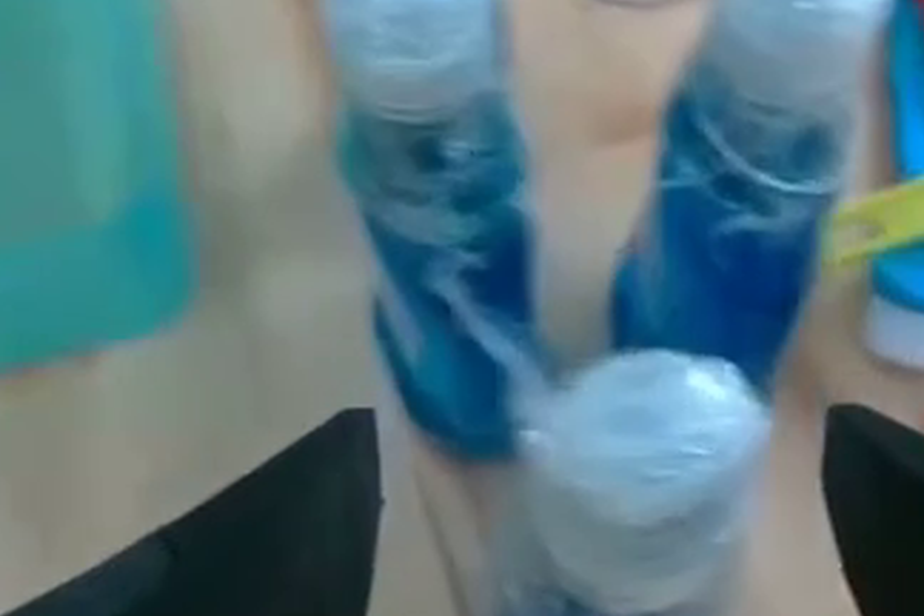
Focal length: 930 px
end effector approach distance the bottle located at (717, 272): 10.0 cm
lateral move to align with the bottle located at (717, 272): right: 2.9 cm
